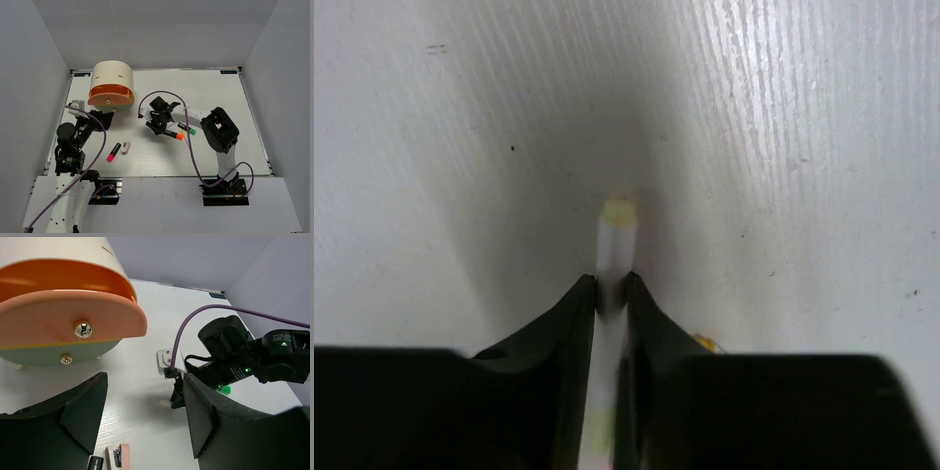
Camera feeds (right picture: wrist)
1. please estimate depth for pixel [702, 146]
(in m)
0.13 m
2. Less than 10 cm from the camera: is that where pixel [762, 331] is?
No
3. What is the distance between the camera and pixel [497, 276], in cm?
15 cm
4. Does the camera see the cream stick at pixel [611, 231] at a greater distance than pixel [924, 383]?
No
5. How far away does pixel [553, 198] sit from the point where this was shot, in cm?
14 cm
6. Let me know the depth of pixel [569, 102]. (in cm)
12 cm
